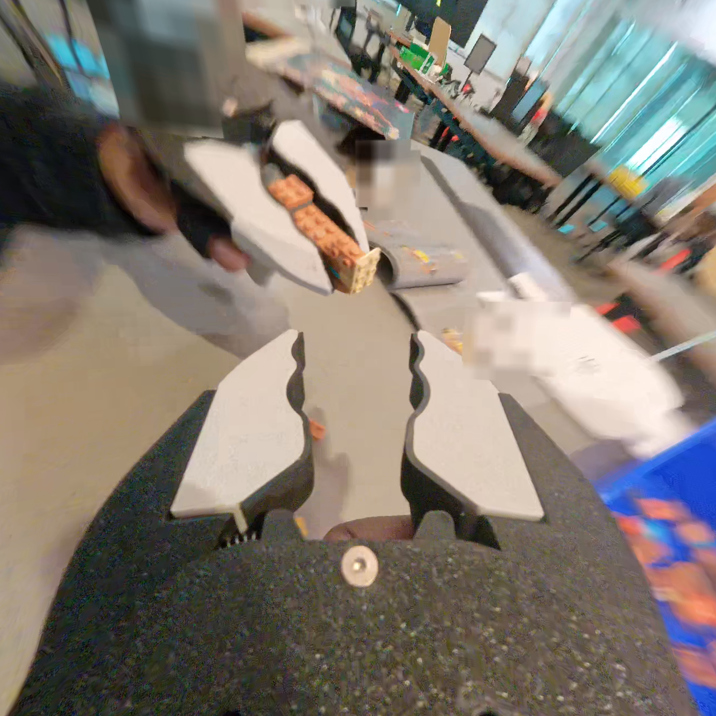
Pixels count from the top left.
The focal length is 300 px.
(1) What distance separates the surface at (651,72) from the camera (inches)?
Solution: 165.8 in, roughly.
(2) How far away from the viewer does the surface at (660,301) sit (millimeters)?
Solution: It's 1355 mm away.
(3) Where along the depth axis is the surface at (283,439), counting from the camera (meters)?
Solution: That's 0.076 m.
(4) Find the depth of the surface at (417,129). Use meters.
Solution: Looks like 3.306 m.
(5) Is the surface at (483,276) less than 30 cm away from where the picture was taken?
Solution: no
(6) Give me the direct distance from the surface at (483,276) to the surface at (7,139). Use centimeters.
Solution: I get 51.2 cm.
